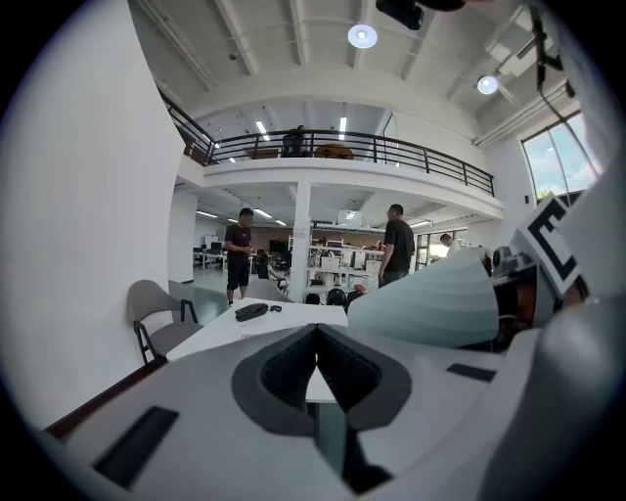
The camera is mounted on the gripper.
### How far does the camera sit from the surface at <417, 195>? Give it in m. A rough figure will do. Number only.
2.5

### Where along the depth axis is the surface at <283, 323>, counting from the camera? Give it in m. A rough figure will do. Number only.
0.7

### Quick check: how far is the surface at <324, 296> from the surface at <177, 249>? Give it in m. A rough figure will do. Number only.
4.1

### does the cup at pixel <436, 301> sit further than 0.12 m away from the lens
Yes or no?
No.

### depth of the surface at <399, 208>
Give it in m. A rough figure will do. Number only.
1.9

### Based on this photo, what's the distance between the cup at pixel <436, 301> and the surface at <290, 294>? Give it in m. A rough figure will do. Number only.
2.7

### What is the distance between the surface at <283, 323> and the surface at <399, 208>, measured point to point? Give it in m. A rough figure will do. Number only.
2.0

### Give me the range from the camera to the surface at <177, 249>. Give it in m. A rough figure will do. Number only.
3.3

